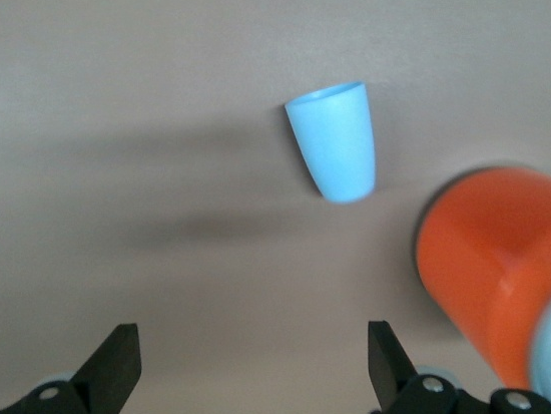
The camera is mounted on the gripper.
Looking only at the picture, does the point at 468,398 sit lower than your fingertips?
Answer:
Yes.
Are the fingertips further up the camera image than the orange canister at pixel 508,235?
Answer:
No.
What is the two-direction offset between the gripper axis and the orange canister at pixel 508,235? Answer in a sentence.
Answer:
The lateral and vertical move bringing the gripper in line with the orange canister is 19.2 cm to the right and 0.6 cm up.
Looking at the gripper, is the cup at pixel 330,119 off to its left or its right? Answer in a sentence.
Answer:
To grasp the cup at pixel 330,119, the jaws have to slide right.
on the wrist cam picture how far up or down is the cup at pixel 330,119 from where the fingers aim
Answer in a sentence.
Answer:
In the gripper's frame, the cup at pixel 330,119 sits relative to its pointing line, up or down, at 9.8 cm up.
